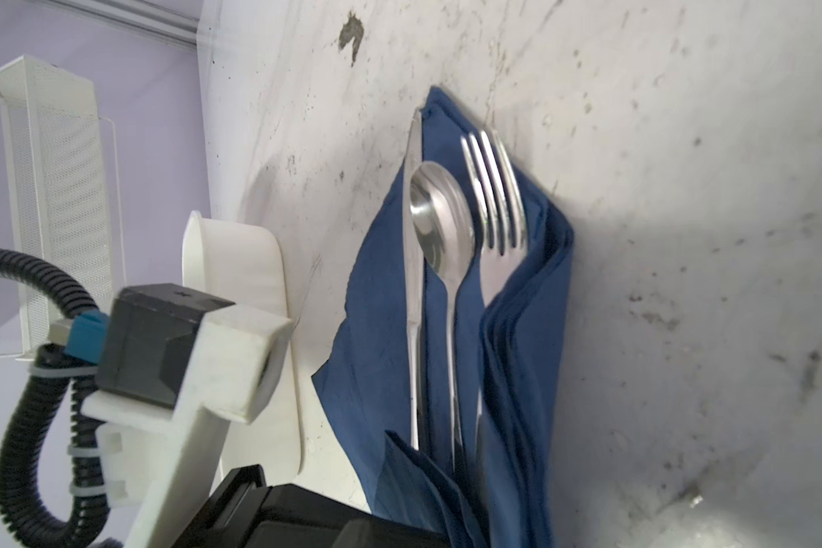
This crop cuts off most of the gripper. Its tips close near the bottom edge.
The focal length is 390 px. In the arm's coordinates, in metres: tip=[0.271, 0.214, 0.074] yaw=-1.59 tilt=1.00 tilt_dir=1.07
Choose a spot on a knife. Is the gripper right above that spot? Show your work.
Knife: pixel (413, 303)
Where the gripper would land: (574, 471)
Error right in the image ≈ -0.086 m
Error up in the image ≈ 0.048 m
Image right, in the arm's axes = (cos(yaw), sin(yaw)) = (cos(-1.59), sin(-1.59)) = (-0.019, -1.000)
Image up, in the arm's axes = (-sin(yaw), cos(yaw)) = (1.000, -0.019)
Move = error right × image right + error up × image up = -0.086 × (-0.019, -1.000) + 0.048 × (1.000, -0.019) = (0.050, 0.085) m
Target = tip + move = (0.271, 0.214) + (0.050, 0.085) = (0.321, 0.299) m
Length of the move = √(0.050² + 0.085²) = 0.099 m
Lined up (within 0.02 m)? 0.099 ≥ 0.02, so no
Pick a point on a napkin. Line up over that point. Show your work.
Napkin: pixel (359, 417)
Where the gripper would land: (574, 471)
Error right in the image ≈ -0.146 m
Error up in the image ≈ -0.019 m, ignoring height (the point only appears above the landing spot because of the viewpoint)
Image right, in the arm's axes = (cos(yaw), sin(yaw)) = (cos(-1.59), sin(-1.59)) = (-0.019, -1.000)
Image up, in the arm's axes = (-sin(yaw), cos(yaw)) = (1.000, -0.019)
Move = error right × image right + error up × image up = -0.146 × (-0.019, -1.000) + (-0.019) × (1.000, -0.019) = (-0.016, 0.146) m
Target = tip + move = (0.271, 0.214) + (-0.016, 0.146) = (0.255, 0.360) m
Length of the move = √((-0.016)² + 0.146²) = 0.147 m
Lined up to begin with (within 0.02 m)? 0.147 ≥ 0.02, so no
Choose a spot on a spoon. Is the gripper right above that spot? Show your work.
Spoon: pixel (440, 209)
Where the gripper would land: (574, 471)
Error right in the image ≈ -0.051 m
Error up in the image ≈ 0.085 m
Image right, in the arm's axes = (cos(yaw), sin(yaw)) = (cos(-1.59), sin(-1.59)) = (-0.019, -1.000)
Image up, in the arm's axes = (-sin(yaw), cos(yaw)) = (1.000, -0.019)
Move = error right × image right + error up × image up = -0.051 × (-0.019, -1.000) + 0.085 × (1.000, -0.019) = (0.086, 0.049) m
Target = tip + move = (0.271, 0.214) + (0.086, 0.049) = (0.357, 0.263) m
Length of the move = √(0.086² + 0.049²) = 0.099 m
Lined up (within 0.02 m)? 0.099 ≥ 0.02, so no
